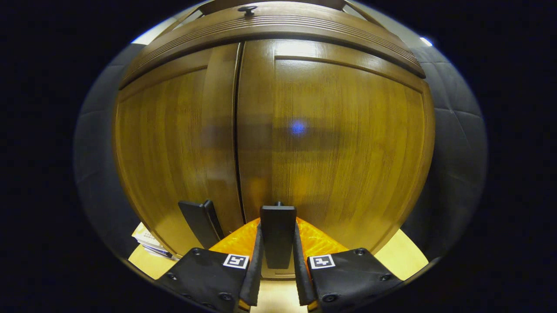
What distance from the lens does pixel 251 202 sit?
128 millimetres

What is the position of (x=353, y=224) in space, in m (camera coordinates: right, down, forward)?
(0.102, 0.101, 0.155)

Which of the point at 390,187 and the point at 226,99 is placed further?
the point at 390,187

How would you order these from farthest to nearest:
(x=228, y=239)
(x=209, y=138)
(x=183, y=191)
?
(x=183, y=191) → (x=209, y=138) → (x=228, y=239)

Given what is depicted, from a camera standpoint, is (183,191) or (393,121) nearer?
(393,121)

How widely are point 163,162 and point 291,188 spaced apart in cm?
15.1

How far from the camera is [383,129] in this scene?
0.374ft

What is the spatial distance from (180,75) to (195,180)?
0.133 m

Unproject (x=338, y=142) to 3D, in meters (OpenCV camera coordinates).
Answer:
(0.054, -0.018, 0.118)

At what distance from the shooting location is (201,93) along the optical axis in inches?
3.96

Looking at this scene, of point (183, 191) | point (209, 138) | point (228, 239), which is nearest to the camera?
point (228, 239)

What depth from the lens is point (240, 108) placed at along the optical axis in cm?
10.2

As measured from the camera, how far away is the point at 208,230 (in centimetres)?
12.8

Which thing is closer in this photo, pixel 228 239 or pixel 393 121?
pixel 228 239

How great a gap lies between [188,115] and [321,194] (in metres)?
0.162

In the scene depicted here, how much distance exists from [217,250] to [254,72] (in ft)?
0.514

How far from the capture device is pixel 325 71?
98mm

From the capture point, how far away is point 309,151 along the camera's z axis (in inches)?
4.74

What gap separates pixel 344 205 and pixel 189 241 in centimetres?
25.9

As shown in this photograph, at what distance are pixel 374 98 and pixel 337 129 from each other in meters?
0.061

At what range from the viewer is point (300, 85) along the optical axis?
10.3 cm

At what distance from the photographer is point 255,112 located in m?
0.104

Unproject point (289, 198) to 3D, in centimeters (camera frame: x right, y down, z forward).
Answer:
(1.0, 4.4, 13.5)
